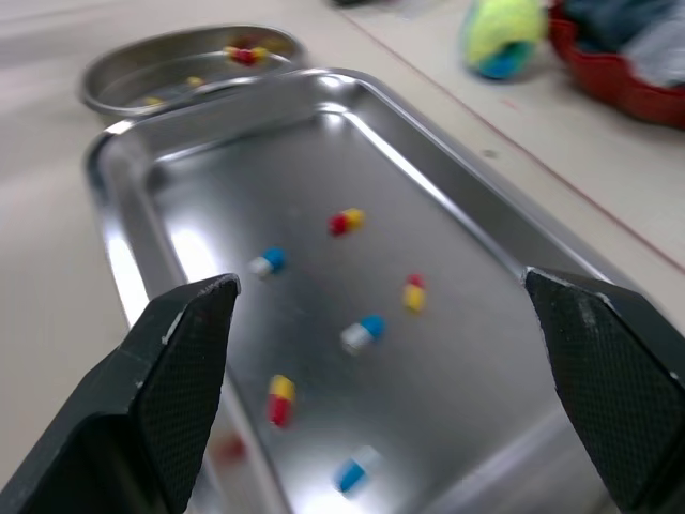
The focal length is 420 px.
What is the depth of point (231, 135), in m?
0.31
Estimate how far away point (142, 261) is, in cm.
20.9
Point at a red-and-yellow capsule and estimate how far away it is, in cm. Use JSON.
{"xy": [282, 390], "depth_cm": 18.2}
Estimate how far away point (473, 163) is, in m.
0.26
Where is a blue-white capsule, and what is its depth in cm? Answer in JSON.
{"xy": [353, 473], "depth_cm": 16.2}
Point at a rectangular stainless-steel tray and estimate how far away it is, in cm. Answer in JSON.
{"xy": [203, 186], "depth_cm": 27.1}
